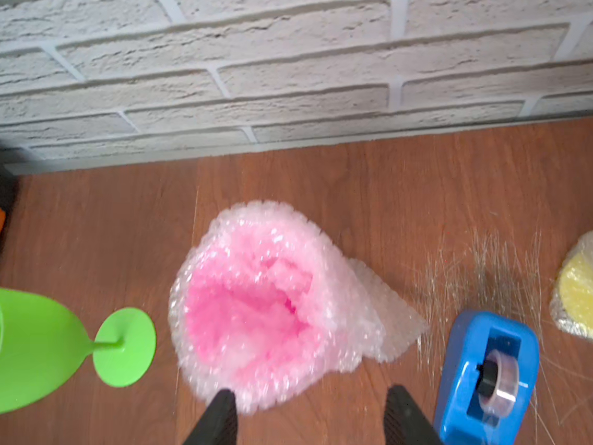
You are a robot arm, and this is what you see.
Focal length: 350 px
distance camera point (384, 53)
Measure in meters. approximately 0.307 meters
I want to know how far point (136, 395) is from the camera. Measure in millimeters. approximately 378 millimeters
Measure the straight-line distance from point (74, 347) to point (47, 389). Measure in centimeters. approximately 3.1 centimeters
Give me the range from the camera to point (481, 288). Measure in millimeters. approximately 326 millimeters
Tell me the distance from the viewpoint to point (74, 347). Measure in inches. approximately 11.9 inches
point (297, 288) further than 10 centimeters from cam yes
